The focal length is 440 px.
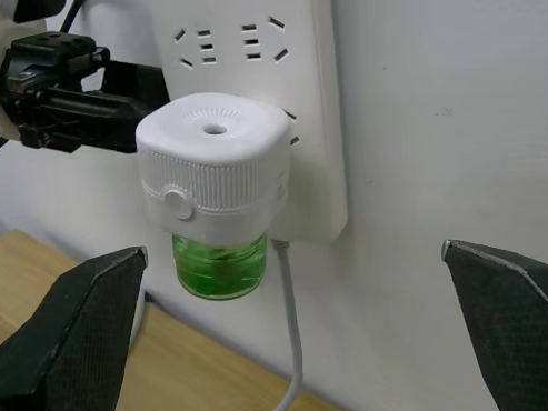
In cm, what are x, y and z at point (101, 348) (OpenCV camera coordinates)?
(-3.1, 2.5, 7.5)

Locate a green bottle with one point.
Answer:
(220, 264)

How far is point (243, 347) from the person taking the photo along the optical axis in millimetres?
426

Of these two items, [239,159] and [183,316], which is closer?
[239,159]

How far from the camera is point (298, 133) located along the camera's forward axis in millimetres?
197

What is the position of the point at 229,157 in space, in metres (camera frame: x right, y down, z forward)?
(-0.015, -0.016, 0.144)

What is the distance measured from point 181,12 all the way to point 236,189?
0.094m

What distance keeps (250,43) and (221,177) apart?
2.81 inches

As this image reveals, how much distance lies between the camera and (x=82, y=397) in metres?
0.067

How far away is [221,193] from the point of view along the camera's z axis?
14.9cm

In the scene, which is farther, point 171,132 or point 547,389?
point 171,132

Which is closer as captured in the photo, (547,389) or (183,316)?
(547,389)

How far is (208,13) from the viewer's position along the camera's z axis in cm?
18.5

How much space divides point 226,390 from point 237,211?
299 millimetres

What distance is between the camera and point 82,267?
8.1 centimetres

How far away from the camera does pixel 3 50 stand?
215 millimetres

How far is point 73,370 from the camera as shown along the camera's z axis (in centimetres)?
6.5
